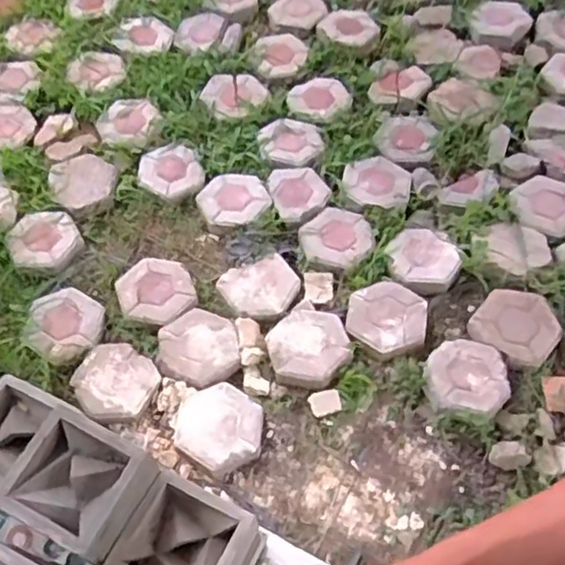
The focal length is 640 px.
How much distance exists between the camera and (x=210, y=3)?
211.8 cm

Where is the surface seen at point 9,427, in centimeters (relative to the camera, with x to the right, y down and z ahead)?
(-52.9, 28.2, 122.4)

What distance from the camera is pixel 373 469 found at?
143.0cm

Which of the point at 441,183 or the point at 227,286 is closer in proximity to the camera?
the point at 227,286

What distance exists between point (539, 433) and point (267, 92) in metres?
1.238

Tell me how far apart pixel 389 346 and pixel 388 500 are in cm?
36.9

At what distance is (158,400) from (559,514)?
1.197 meters

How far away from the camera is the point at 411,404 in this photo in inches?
58.32

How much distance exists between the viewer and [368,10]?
219.5 centimetres

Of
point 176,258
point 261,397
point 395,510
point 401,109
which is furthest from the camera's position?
point 401,109

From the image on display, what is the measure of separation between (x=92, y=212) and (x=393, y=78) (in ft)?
3.264

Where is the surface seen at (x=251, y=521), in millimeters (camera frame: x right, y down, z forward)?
(-55, 421, 1105)

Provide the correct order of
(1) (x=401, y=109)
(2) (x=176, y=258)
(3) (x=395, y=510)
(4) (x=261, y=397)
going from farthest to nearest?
(1) (x=401, y=109)
(2) (x=176, y=258)
(4) (x=261, y=397)
(3) (x=395, y=510)

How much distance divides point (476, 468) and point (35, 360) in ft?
3.422

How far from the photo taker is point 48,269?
167.0 cm

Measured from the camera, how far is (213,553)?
43.24 inches

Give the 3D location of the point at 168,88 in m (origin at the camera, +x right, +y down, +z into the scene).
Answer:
(-0.344, -0.580, 1.971)

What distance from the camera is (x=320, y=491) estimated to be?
141.5 centimetres

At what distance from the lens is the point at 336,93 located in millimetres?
2000

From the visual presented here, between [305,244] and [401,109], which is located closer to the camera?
[305,244]

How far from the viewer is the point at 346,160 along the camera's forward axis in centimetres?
187.3

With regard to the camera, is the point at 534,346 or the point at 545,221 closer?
the point at 534,346

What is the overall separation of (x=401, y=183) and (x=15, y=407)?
1.159 meters
